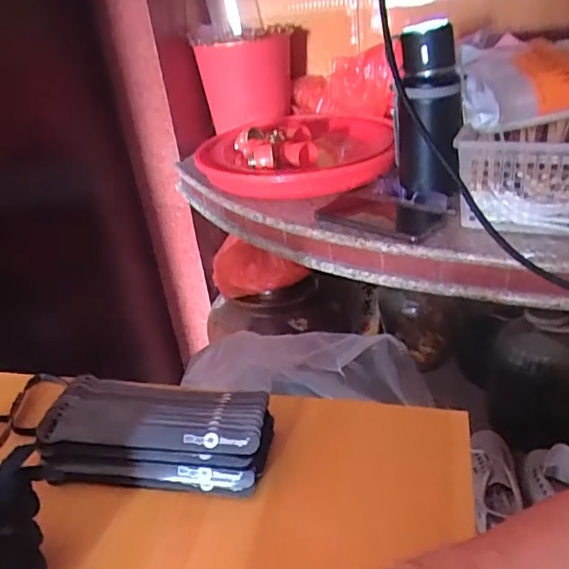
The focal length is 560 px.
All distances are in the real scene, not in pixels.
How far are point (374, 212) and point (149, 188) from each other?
1.828 feet

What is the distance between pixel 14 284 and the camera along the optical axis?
142.7cm

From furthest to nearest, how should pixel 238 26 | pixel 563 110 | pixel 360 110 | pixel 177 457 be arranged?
pixel 238 26
pixel 360 110
pixel 563 110
pixel 177 457

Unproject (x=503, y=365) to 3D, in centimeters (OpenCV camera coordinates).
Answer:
(41.0, 15.2, 105.5)

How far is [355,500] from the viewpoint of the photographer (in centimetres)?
50.2

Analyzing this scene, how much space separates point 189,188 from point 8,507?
70.8 cm

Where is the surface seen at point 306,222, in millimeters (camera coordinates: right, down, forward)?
(30, -86, 778)

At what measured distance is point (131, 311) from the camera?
156.6 cm

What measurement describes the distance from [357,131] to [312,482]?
2.345ft

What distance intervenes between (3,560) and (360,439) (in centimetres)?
30.5

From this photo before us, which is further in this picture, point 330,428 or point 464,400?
point 464,400

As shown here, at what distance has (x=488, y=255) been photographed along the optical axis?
2.117 ft

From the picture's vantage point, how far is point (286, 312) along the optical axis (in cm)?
108.3

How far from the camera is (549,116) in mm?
723

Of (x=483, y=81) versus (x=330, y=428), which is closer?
(x=330, y=428)

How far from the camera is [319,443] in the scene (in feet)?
1.70

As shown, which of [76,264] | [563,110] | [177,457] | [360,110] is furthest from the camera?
[76,264]

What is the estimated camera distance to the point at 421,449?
1.724ft

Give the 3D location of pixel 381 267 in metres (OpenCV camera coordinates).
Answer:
(0.124, -0.021, 0.715)

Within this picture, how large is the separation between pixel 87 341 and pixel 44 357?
0.13 m

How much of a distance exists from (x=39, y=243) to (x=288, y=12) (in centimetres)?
77.5

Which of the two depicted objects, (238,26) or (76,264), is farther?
(76,264)

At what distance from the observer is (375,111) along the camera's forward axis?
1020 millimetres
